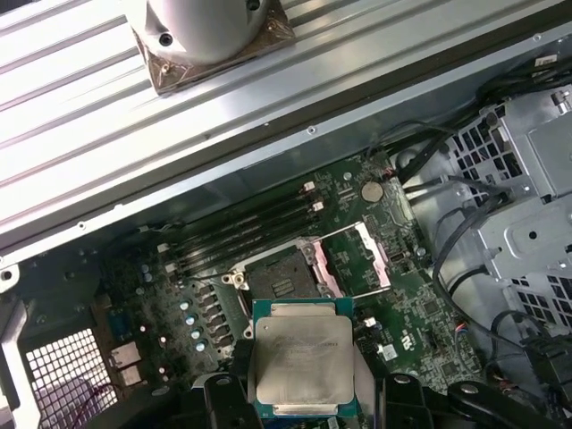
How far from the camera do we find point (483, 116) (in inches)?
11.16

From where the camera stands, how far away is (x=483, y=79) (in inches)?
10.55

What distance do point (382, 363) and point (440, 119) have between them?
0.930ft

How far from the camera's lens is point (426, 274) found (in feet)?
1.101

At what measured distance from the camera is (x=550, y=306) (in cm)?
29.7

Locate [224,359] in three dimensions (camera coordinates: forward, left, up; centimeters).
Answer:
(33.2, 5.6, -13.3)

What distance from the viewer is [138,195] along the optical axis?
0.644 ft

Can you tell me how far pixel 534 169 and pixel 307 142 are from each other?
184mm

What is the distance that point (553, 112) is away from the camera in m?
0.261

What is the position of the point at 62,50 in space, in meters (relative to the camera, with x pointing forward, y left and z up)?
(0.386, 0.244, 0.185)

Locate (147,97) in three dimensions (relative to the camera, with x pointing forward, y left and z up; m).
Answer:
(0.381, 0.147, 0.130)

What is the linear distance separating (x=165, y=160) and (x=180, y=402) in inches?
12.05

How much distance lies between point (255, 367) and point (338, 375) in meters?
0.036

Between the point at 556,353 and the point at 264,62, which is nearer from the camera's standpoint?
the point at 556,353

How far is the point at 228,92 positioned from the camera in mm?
377

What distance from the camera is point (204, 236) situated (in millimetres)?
341

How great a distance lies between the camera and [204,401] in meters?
0.107

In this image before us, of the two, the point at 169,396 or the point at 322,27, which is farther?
the point at 322,27

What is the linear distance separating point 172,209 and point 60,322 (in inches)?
4.53

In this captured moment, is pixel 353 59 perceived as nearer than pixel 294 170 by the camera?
No

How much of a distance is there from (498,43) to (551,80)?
3.26 inches

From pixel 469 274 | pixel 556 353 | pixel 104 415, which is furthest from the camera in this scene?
pixel 469 274

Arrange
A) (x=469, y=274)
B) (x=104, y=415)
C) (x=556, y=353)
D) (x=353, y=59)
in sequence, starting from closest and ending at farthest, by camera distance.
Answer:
(x=104, y=415) → (x=556, y=353) → (x=469, y=274) → (x=353, y=59)
